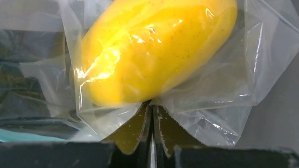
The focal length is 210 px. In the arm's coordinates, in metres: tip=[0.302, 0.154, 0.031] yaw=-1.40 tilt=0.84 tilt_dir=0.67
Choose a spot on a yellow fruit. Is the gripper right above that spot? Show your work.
Yellow fruit: at (158, 45)
Spot straight below the gripper: (164, 96)
Error right in the picture ≈ 0.022 m (measured parallel to the ground, though from here the point appears left of the landing spot)
Error up in the picture ≈ 0.040 m
Picture right, in the arm's axes = (cos(yaw), sin(yaw)) = (cos(-1.40), sin(-1.40)) = (0.170, -0.985)
Picture up, in the arm's axes = (-sin(yaw), cos(yaw)) = (0.985, 0.170)
Move = error right × picture right + error up × picture up = 0.022 × (0.170, -0.985) + 0.040 × (0.985, 0.170) = (0.043, -0.015) m
New position = tip + move = (0.302, 0.154) + (0.043, -0.015) = (0.345, 0.139) m
Distance to move = √(0.043² + (-0.015)²) = 0.046 m
Lined up (within 0.02 m)? 0.046 ≥ 0.02, so no
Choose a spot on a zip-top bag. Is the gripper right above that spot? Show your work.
Zip-top bag: at (267, 50)
Spot straight below the gripper: (164, 96)
Error right in the picture ≈ 0.068 m
Error up in the picture ≈ 0.038 m
Picture right, in the arm's axes = (cos(yaw), sin(yaw)) = (cos(-1.40), sin(-1.40)) = (0.170, -0.985)
Picture up, in the arm's axes = (-sin(yaw), cos(yaw)) = (0.985, 0.170)
Move = error right × picture right + error up × picture up = 0.068 × (0.170, -0.985) + 0.038 × (0.985, 0.170) = (0.049, -0.061) m
New position = tip + move = (0.302, 0.154) + (0.049, -0.061) = (0.351, 0.093) m
Distance to move = √(0.049² + (-0.061)²) = 0.078 m
Lined up (within 0.02 m)? 0.078 ≥ 0.02, so no
